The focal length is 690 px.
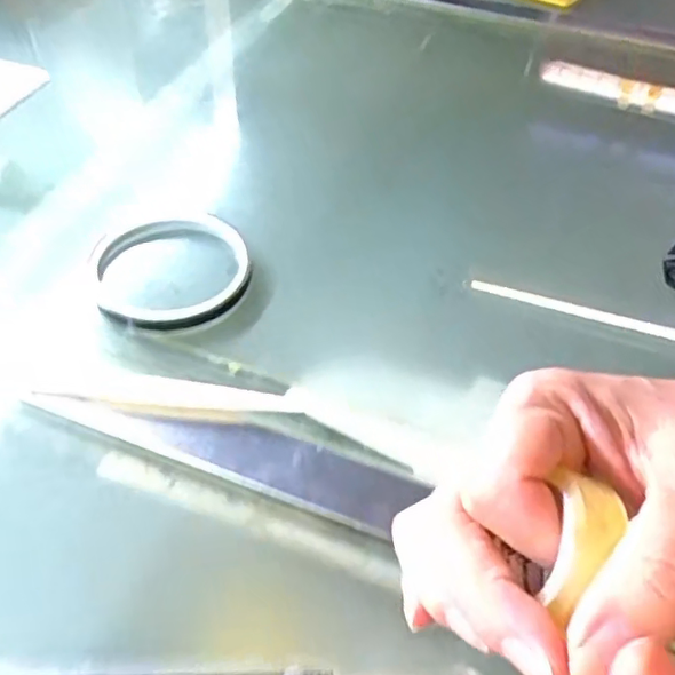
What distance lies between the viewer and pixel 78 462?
0.301 metres

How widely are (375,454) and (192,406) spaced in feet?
0.280

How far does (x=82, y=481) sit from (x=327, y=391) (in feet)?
0.386

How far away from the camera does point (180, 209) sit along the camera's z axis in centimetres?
39.7

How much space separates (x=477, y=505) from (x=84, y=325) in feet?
0.808

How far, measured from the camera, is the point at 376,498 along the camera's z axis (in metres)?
0.286

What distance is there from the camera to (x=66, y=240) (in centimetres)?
39.6

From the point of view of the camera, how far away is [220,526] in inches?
11.23

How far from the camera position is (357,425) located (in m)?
0.321

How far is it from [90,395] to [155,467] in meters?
0.051

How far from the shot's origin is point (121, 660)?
241 mm

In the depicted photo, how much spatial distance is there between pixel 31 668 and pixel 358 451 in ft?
0.487

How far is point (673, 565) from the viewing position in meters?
0.146

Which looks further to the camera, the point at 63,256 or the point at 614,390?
the point at 63,256

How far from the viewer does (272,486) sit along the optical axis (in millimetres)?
290

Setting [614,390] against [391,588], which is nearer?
[614,390]

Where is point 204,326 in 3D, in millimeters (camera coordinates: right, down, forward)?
(-67, -5, 348)

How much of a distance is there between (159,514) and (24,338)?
0.123 metres

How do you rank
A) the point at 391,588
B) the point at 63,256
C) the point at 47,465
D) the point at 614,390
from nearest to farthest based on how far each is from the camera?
the point at 614,390, the point at 391,588, the point at 47,465, the point at 63,256

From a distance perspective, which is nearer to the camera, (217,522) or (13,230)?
(217,522)

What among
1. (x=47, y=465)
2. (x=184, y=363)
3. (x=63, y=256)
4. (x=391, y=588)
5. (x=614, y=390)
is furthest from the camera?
(x=63, y=256)

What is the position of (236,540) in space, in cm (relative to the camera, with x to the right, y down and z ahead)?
(-4.2, 8.3, 28.3)

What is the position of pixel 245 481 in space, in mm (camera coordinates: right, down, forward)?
(-39, 61, 292)
